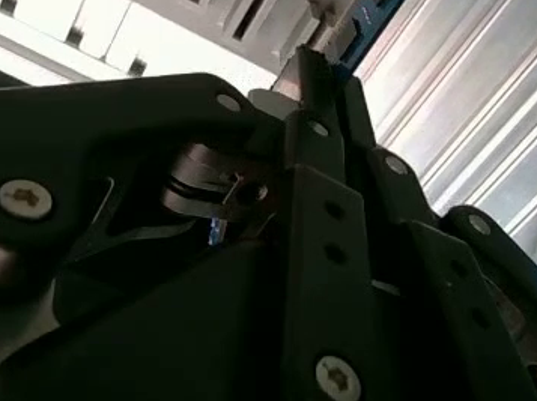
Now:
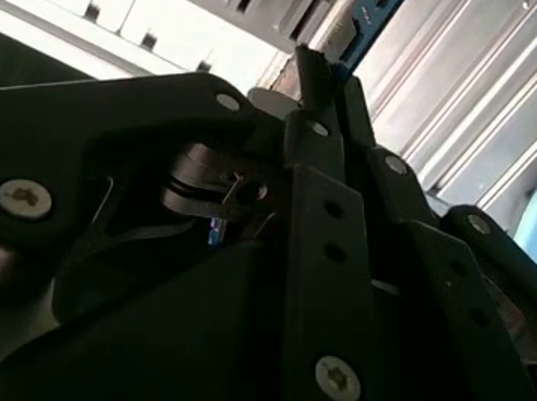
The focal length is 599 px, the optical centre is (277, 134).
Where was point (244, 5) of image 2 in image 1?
[242, 30]
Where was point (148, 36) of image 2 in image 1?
[136, 62]
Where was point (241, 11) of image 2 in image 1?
[238, 37]
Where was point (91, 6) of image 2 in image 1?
[72, 31]
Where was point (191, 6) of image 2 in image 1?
[183, 31]
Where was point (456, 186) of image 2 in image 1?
hidden
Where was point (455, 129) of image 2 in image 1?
[471, 162]
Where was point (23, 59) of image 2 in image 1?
hidden
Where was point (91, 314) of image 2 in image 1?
on the gripper
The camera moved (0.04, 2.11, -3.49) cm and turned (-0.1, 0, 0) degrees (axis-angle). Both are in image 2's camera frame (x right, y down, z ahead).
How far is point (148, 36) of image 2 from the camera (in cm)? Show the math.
In image 1: (136, 62)
Lens distortion: small
Corrected for the turn = (136, 62) rotated by (0.1, 0, 0) degrees = (136, 61)
Parallax in y = 61 − 36 = 25 px
Pixels from centre = 61 − 134 = -73 px
Depth = (focal length × move down − pixels from centre × move ahead) / parallax = (599 × 2.11 − (-73) × (-3.49)) / 25 = (1263.89 − 254.77) / 25 = 1009.12 / 25 = 40.4 cm
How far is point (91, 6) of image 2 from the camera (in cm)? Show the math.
In image 1: (72, 31)
Lens distortion: small
Corrected for the turn = (72, 31) rotated by (0.1, 0, 0) degrees = (72, 30)
Parallax in y = 30 − 6 = 24 px
Pixels from centre = 30 − 134 = -104 px
Depth = (focal length × move down − pixels from centre × move ahead) / parallax = (599 × 2.11 − (-104) × (-3.49)) / 24 = (1263.89 − 362.96) / 24 = 900.93 / 24 = 37.5 cm
